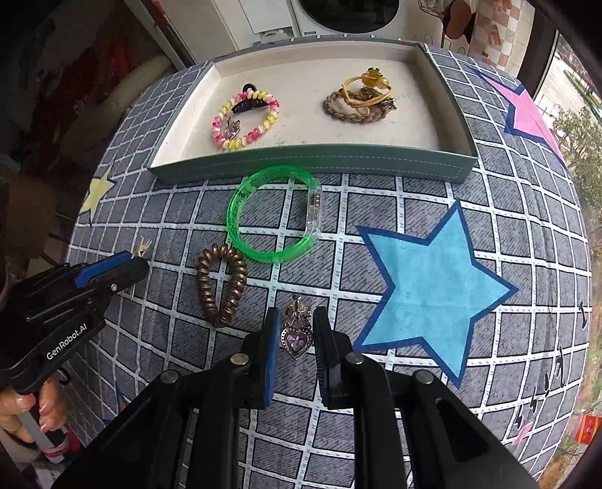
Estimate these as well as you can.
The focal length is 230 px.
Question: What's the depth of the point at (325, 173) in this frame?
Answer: I'd say 177 millimeters.

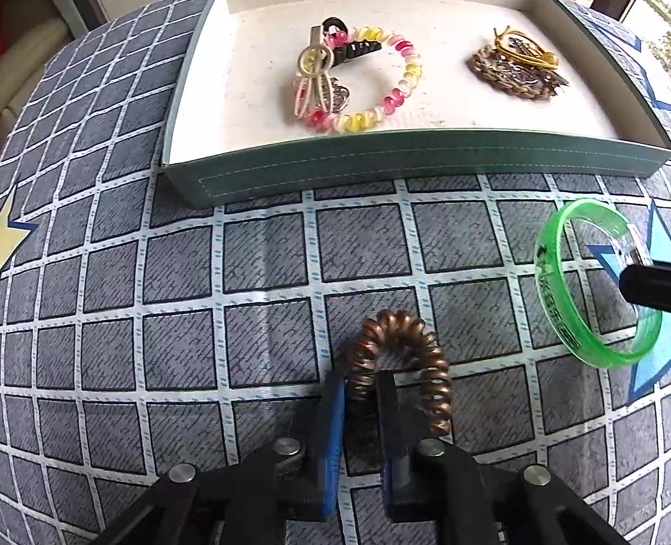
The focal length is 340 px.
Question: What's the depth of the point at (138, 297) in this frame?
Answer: I'd say 143 millimeters.

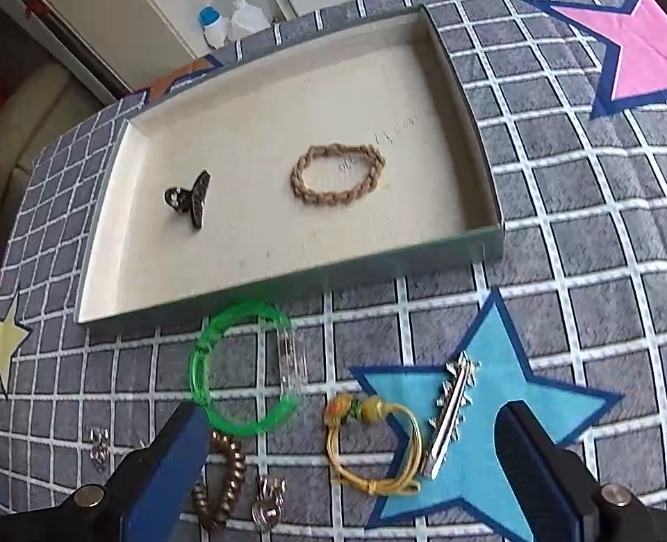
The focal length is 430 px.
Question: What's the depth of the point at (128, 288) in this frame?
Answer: I'd say 312 millimeters.

